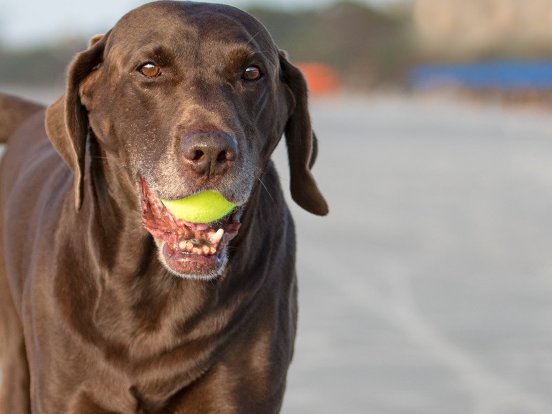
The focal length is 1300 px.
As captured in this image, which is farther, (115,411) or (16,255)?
(16,255)

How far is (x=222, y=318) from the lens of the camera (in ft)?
11.1

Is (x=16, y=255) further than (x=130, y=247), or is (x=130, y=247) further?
(x=16, y=255)

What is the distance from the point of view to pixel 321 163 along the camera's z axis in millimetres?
21491

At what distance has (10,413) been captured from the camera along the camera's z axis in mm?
4085

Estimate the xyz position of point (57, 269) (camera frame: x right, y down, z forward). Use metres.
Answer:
(-0.60, 0.17, 3.55)

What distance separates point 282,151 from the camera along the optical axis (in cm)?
2779

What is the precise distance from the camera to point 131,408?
11.0 feet

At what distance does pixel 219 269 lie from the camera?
3273 millimetres

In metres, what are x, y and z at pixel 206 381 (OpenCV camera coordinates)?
(-0.18, 0.45, 3.39)

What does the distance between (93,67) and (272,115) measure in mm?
511

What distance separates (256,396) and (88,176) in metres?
0.75

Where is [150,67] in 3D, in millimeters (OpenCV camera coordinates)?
(-319, -356, 3317)

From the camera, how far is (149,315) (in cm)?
343

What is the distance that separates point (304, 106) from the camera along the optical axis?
3656mm

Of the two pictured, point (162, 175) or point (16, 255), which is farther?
point (16, 255)

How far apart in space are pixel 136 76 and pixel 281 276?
700mm

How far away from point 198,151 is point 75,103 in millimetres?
525

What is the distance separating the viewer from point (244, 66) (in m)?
3.35

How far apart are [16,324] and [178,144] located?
1.32 meters

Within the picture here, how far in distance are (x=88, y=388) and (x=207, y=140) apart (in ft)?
2.51
